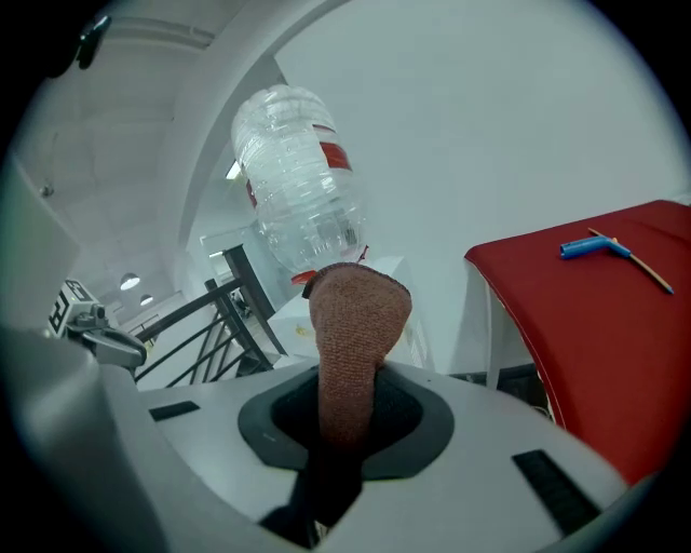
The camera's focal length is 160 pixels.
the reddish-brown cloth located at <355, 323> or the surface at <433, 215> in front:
the reddish-brown cloth located at <355, 323>
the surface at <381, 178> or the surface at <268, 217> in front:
the surface at <268, 217>
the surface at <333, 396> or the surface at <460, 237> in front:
the surface at <333, 396>
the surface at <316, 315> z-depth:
84 mm
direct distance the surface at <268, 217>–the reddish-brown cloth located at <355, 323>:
293 mm
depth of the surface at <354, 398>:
68 mm
